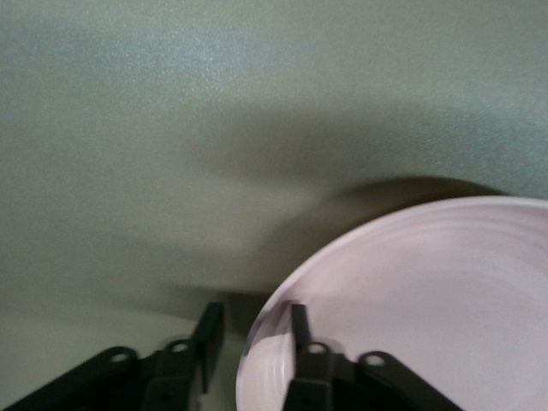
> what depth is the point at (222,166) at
14.4 centimeters
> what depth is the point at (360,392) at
10.4 centimeters
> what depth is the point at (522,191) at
13.9 centimeters
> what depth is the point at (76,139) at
14.4 centimeters
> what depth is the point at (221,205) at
14.9 centimeters
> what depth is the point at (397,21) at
12.3 centimeters
